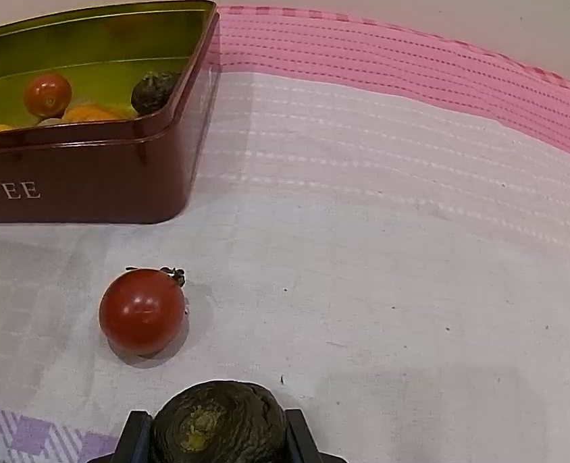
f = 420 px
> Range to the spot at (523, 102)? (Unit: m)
approximately 0.322 m
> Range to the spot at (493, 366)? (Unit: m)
approximately 0.139 m
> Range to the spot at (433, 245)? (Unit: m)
approximately 0.178 m
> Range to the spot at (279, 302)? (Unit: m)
approximately 0.148 m
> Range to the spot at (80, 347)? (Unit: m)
approximately 0.125 m
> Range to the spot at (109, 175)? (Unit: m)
approximately 0.149 m
